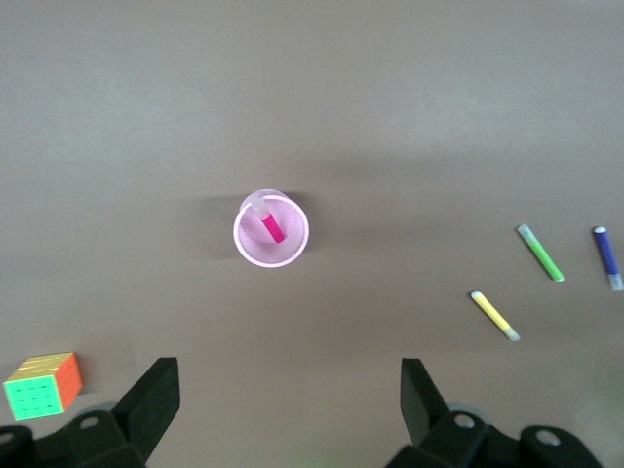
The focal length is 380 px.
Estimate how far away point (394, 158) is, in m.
0.563
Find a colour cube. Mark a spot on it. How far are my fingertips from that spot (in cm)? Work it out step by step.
Where the fingertips would meet: pixel (291, 381), depth ≈ 16.4 cm
Colour cube: pixel (42, 385), depth ≈ 49.8 cm
Forward = object depth − fingertip depth = 49.8 − 16.4 = 33.4 cm
Right of the fingertips ≈ -35.2 cm
Down from the fingertips ≈ 13.4 cm
Straight-line distance = √(forward² + right² + down²) = √(33.4² + (-35.2)² + 13.4²) = 50.3 cm
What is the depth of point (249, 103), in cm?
51.0
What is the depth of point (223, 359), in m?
0.594
